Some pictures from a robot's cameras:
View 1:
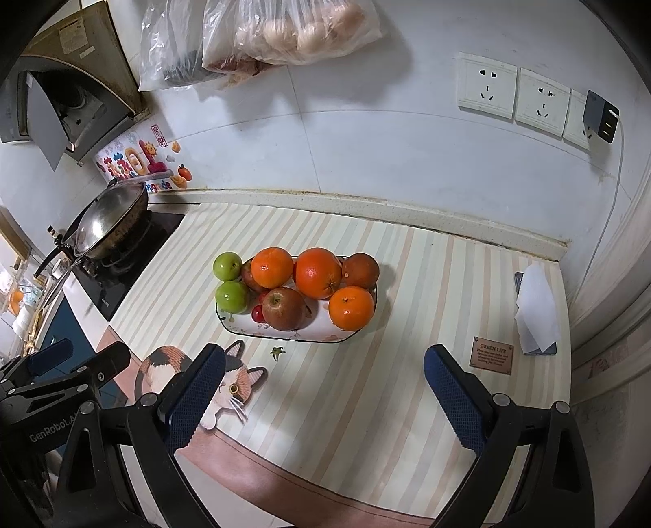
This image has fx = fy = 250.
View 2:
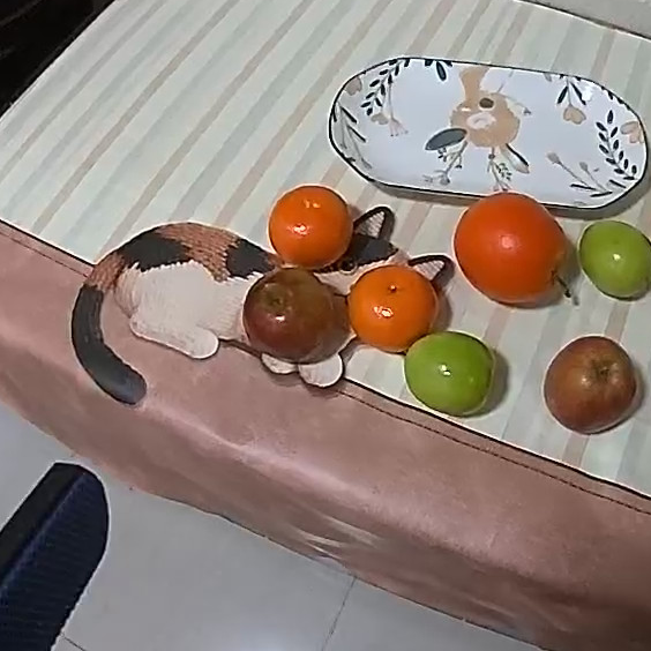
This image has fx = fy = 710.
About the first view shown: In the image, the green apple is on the left.
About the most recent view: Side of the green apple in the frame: right.
